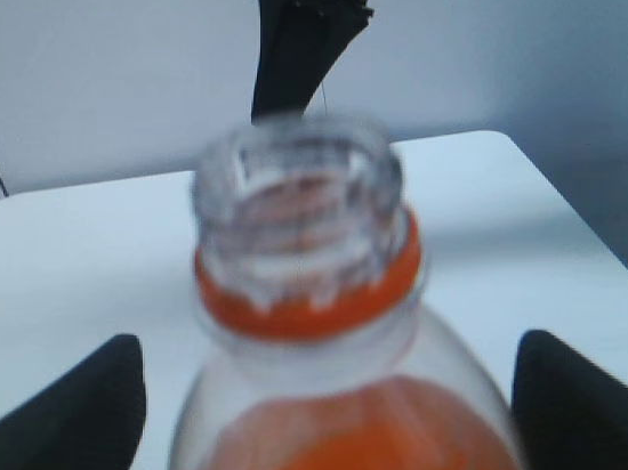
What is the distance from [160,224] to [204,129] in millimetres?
165

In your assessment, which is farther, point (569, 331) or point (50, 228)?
point (50, 228)

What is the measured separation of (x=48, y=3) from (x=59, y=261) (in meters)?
0.300

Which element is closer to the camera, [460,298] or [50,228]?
[460,298]

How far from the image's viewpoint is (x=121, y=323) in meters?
0.445

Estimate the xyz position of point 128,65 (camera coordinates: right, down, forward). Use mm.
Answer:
(-218, -200, 656)

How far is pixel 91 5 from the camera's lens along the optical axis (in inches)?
24.51

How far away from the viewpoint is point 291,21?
1.223 ft

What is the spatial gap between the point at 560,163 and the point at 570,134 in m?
0.041

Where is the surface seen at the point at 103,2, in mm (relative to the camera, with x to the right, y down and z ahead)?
(-235, -260, 621)

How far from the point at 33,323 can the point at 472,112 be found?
0.526 meters

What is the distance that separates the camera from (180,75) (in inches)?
26.02

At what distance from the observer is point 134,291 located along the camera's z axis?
48.1cm

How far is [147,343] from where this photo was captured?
0.418 meters

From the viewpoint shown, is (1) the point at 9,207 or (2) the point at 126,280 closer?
(2) the point at 126,280

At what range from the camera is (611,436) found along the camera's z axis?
3.16 inches

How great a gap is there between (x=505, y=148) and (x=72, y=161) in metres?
0.534

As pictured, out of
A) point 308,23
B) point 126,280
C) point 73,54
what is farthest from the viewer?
point 73,54

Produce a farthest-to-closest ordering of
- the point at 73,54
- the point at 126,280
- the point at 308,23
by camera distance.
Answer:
the point at 73,54, the point at 126,280, the point at 308,23

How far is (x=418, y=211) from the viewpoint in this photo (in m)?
0.537

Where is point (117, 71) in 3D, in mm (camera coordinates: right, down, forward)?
(-233, -194, 661)

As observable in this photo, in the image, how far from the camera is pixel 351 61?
657mm

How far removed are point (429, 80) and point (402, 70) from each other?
0.036 meters
